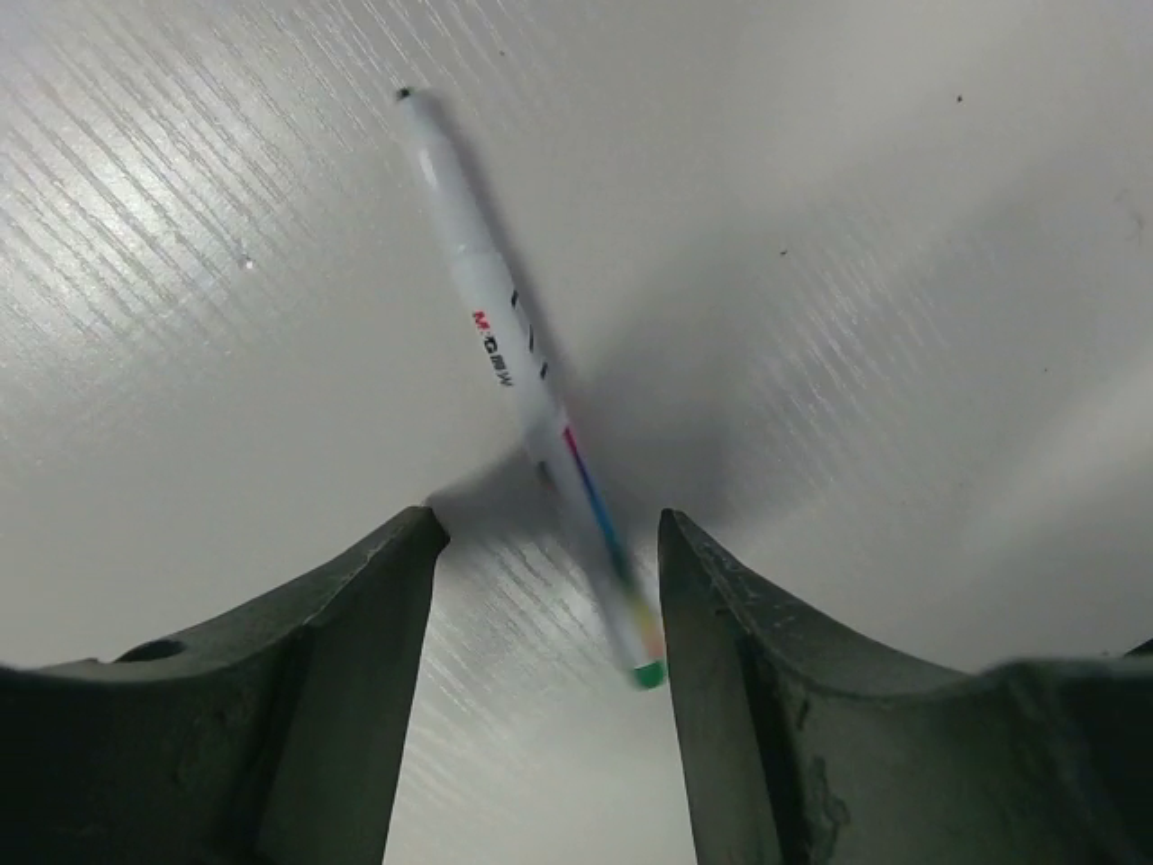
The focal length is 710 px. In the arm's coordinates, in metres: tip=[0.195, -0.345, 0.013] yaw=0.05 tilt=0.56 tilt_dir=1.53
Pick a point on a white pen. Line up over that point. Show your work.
White pen: pixel (514, 352)
Going straight down, the gripper lands at: (580, 525)
Error right in the image ≈ -0.012 m
Error up in the image ≈ 0.038 m
Image right, in the arm's axes = (cos(yaw), sin(yaw)) = (cos(0.05), sin(0.05)) = (0.999, 0.050)
Image up, in the arm's axes = (-sin(yaw), cos(yaw)) = (-0.050, 0.999)
Move = error right × image right + error up × image up = -0.012 × (0.999, 0.050) + 0.038 × (-0.050, 0.999) = (-0.014, 0.037) m
Goal = tip + move = (0.195, -0.345) + (-0.014, 0.037) = (0.181, -0.308) m
Distance to move = √((-0.014)² + 0.037²) = 0.040 m
Lined up already (within 0.02 m)? 0.040 ≥ 0.02, so no
